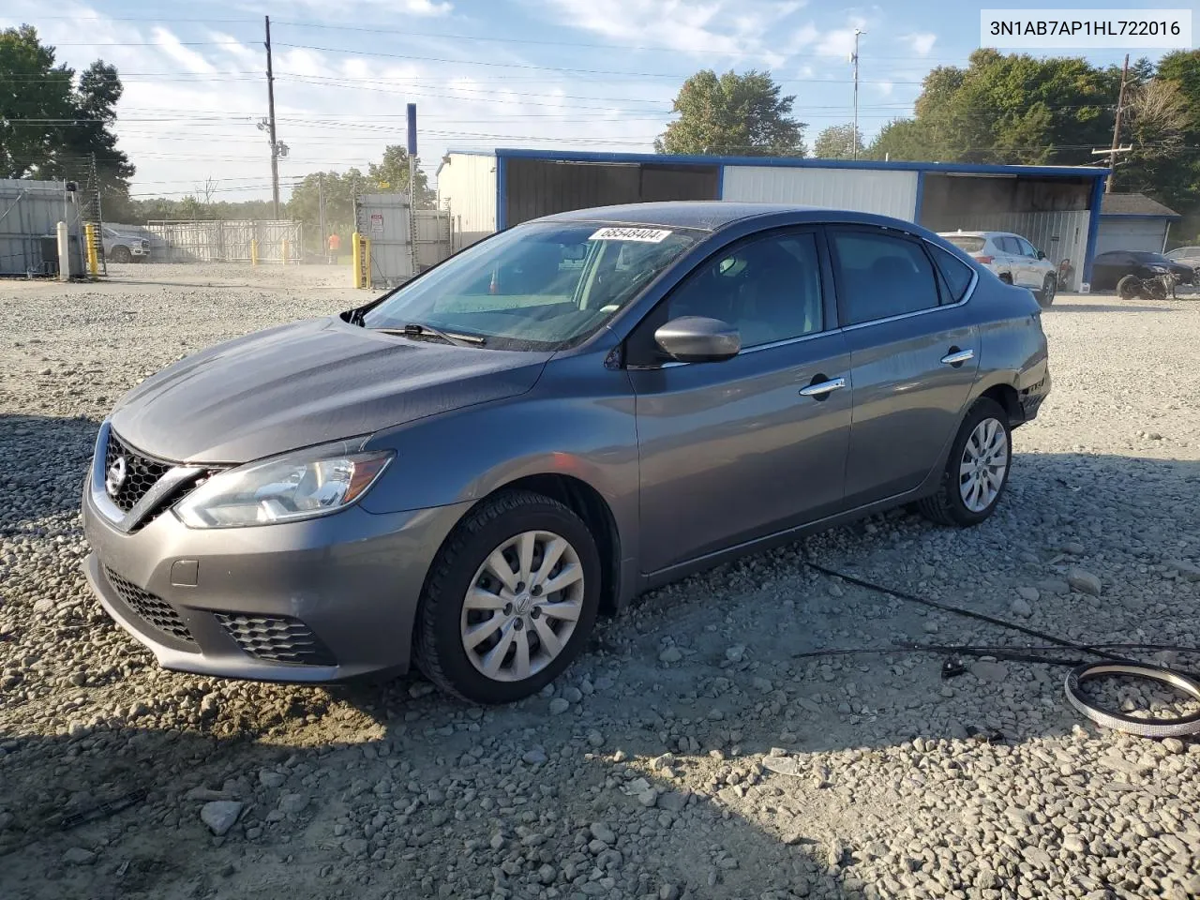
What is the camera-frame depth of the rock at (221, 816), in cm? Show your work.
Edges: (200, 811), (242, 811)
Physical span parallel to the image plane ≈ 12.0 cm
Span in pixels = 242 − 200 = 42 px
Focal length ≈ 950 px
Depth = focal length × physical span ÷ span in pixels = 950 × 12.0 ÷ 42 = 271.4 cm
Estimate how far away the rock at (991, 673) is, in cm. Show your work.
Edges: (970, 669), (1008, 673)
Physical span parallel to the image plane ≈ 14.6 cm
Span in pixels = √((1008 − 970)² + (673 − 669)²) = 38 px
Depth = focal length × physical span ÷ span in pixels = 950 × 14.6 ÷ 38 = 365.0 cm
